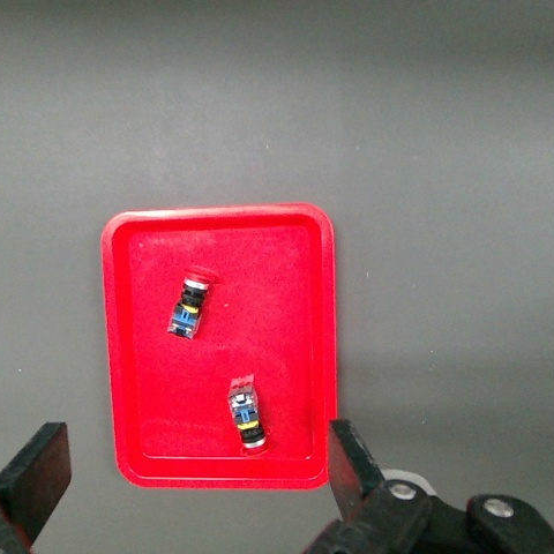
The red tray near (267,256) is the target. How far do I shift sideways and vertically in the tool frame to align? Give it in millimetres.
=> It's 55 millimetres to the right and 60 millimetres up in the gripper's frame.
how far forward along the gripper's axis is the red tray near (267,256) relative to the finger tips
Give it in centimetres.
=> Estimated 36.9 centimetres.
